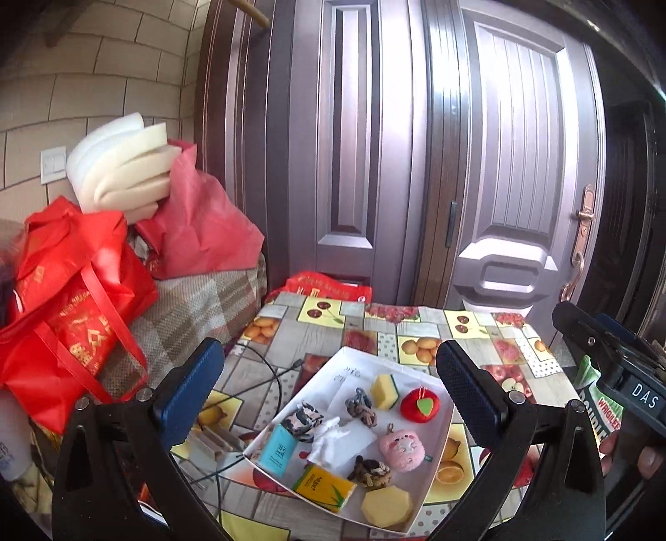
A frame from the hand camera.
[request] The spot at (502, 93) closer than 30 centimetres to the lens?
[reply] nope
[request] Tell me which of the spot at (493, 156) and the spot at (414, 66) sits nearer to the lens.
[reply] spot at (414, 66)
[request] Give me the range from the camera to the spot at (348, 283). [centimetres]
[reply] 102.4
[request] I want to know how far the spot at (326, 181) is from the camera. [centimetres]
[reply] 88.5
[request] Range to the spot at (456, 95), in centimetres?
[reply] 55.9
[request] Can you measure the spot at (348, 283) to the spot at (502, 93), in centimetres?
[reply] 98.3
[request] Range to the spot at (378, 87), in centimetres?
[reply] 70.5
